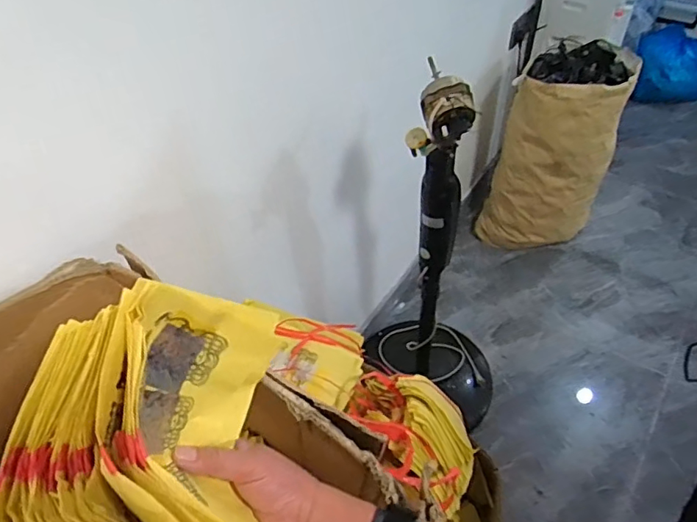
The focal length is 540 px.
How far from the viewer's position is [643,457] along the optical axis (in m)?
1.399

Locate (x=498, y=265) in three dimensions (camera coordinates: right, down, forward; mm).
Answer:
(526, 16, 1916)

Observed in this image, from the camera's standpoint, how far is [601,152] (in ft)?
5.143

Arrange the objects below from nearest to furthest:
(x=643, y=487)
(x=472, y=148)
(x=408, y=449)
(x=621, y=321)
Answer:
(x=408, y=449)
(x=643, y=487)
(x=621, y=321)
(x=472, y=148)

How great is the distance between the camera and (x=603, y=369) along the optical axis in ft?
5.252

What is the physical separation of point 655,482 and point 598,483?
153 mm

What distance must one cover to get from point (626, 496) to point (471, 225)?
3.338 feet

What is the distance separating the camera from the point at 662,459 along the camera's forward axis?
1.413 m

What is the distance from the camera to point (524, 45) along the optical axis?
1822 mm

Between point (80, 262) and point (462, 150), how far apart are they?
156.1cm

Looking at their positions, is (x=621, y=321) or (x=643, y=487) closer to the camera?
(x=643, y=487)

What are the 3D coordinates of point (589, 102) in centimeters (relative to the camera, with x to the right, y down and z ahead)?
(64.1, -42.2, 146.4)

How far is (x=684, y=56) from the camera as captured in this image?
225.3cm

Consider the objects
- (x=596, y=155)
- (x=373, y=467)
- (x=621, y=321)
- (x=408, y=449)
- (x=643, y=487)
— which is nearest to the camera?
(x=373, y=467)

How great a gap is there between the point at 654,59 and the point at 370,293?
1737mm

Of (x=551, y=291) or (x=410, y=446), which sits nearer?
(x=410, y=446)

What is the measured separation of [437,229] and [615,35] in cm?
116.3

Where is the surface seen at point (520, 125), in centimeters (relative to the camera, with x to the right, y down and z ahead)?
(50.5, -39.9, 161.4)

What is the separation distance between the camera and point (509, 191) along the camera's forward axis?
1769 millimetres

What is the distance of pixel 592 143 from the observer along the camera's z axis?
153.5cm

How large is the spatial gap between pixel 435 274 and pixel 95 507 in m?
0.966

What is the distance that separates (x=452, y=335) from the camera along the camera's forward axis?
1.611 m

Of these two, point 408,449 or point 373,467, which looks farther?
point 408,449
